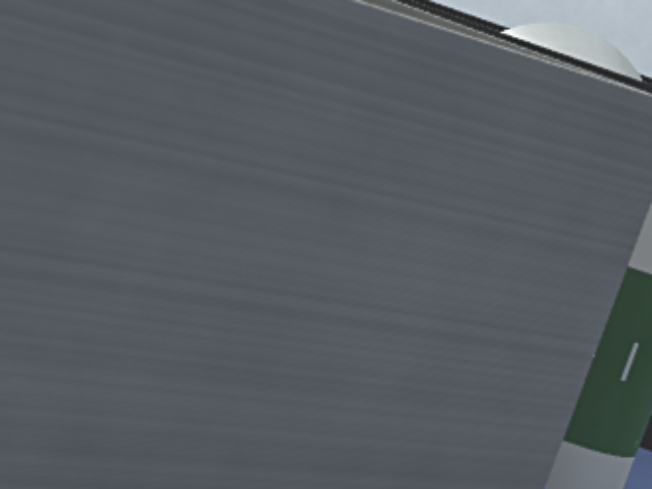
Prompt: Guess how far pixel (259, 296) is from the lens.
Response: Pixel (259, 296) sits about 22.5 in away.

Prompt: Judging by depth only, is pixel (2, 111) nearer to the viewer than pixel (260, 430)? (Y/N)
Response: Y

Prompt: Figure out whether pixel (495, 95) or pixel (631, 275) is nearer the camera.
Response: Pixel (495, 95) is closer to the camera.

